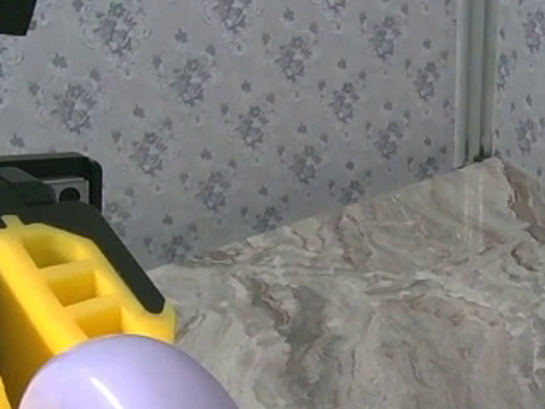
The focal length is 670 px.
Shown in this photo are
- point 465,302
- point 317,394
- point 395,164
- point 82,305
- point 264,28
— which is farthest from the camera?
point 395,164

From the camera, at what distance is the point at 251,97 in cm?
75.9

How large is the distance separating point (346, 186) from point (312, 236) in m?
0.15

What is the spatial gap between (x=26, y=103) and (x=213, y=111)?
18.1 cm

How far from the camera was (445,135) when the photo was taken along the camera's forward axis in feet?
2.89

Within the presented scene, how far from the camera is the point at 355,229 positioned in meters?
0.73

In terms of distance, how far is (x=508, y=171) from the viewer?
0.80 m

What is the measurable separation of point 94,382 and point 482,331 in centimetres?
51.3

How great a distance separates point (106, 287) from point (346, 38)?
666mm

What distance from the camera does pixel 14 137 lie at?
68.6cm

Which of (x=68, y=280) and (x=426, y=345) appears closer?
(x=68, y=280)

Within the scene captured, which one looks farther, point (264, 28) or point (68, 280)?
point (264, 28)

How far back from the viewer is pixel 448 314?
58.8 centimetres

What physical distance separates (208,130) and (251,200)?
0.10 m

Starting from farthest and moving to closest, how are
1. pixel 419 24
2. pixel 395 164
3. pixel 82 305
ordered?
1. pixel 395 164
2. pixel 419 24
3. pixel 82 305

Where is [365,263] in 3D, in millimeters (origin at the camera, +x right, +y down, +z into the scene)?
(96, 60, 677)

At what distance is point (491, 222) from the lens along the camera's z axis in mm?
707

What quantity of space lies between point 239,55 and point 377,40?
0.17 metres

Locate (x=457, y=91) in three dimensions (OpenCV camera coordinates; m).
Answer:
(0.239, -0.147, 0.854)

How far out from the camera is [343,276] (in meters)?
0.66

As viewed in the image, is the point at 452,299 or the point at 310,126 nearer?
the point at 452,299

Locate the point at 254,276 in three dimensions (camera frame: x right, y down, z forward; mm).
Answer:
(-17, 74, 684)

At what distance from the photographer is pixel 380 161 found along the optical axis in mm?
859
